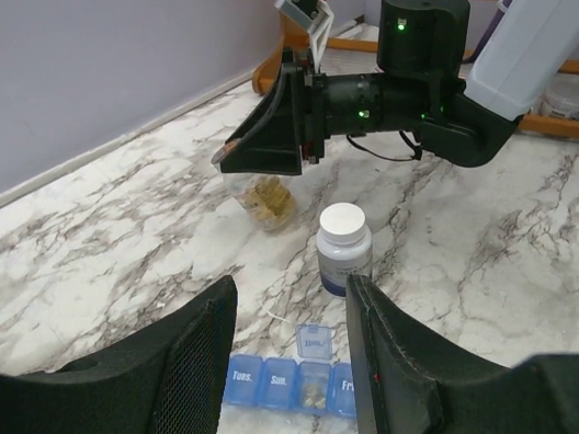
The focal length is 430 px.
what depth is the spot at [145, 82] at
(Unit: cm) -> 67.8 centimeters.
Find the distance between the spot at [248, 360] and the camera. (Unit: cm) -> 35.2 centimeters.
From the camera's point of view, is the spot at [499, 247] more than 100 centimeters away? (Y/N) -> N.
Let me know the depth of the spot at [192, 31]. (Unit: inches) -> 27.0 inches.
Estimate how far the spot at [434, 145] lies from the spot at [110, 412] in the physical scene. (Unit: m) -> 0.369 meters.
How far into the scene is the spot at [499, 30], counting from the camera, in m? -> 0.307 meters.
